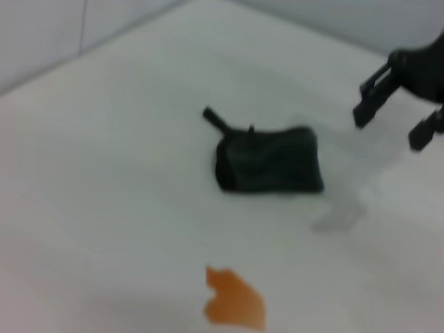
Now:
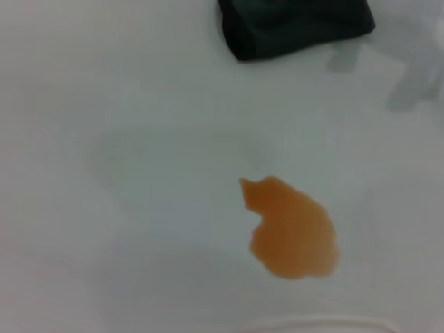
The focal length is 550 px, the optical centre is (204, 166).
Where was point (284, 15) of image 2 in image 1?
[260, 168]
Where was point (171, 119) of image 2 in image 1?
[167, 218]
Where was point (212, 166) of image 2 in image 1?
[188, 253]
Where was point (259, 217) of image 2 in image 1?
[214, 292]
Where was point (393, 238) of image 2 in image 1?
[307, 326]
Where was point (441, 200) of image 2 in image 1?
[347, 310]
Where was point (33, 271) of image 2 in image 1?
[51, 292]
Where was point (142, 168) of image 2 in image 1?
[139, 244]
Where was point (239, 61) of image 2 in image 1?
[223, 191]
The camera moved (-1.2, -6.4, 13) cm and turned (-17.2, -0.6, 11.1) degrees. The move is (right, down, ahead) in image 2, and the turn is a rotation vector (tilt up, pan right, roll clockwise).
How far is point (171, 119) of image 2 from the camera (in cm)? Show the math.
In image 1: (167, 218)
Lens distortion: small
Corrected for the turn = (167, 218) rotated by (17.2, 0.6, -11.1) degrees = (167, 58)
Shift in y = 58 - 119 = -61 px
Pixels from centre = 58 - 166 = -108 px
Depth = (focal length · move down - pixels from centre · move ahead) / shift = (550 · (-6.4) - (-108) · 13) / (-61) = (-3520 - (-1404)) / (-61) = -2116 / (-61) = 34.7 cm
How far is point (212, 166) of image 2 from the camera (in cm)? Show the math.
In image 1: (188, 253)
Lens distortion: small
Corrected for the turn = (188, 253) rotated by (17.2, 0.6, -11.1) degrees = (195, 89)
Shift in y = 89 - 166 = -77 px
Pixels from centre = 89 - 166 = -77 px
Depth = (focal length · move down - pixels from centre · move ahead) / shift = (550 · (-6.4) - (-77) · 13) / (-77) = (-3520 - (-1001)) / (-77) = -2519 / (-77) = 32.7 cm
